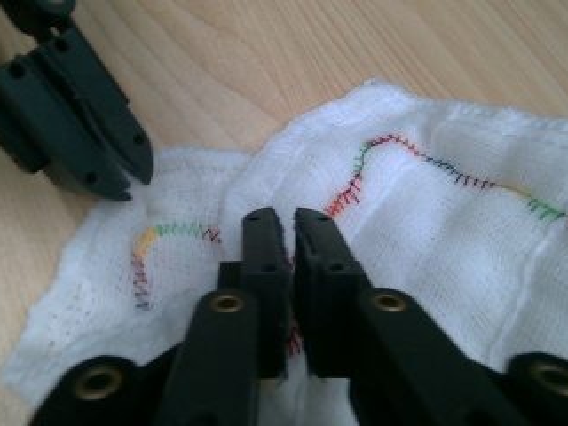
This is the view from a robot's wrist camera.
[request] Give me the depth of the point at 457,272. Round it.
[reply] 0.10 metres
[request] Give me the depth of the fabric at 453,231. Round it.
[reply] 0.10 metres
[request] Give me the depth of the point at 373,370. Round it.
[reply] 0.06 metres
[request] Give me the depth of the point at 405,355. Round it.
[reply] 0.06 metres
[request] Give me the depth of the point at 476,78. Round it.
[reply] 0.19 metres
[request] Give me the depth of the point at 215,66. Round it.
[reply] 0.15 metres
